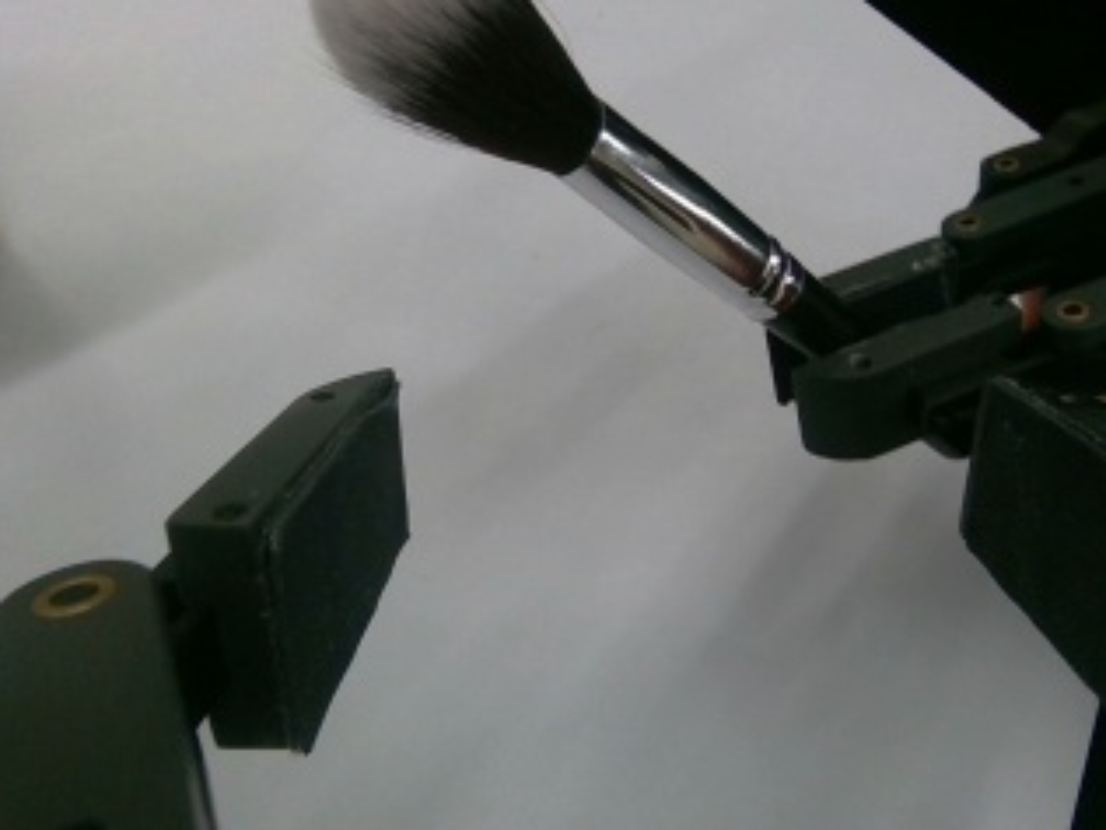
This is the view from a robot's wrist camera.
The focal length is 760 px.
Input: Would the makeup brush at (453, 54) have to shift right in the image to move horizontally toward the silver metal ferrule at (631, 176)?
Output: yes
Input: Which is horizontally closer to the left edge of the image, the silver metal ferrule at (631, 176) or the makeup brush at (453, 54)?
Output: the makeup brush
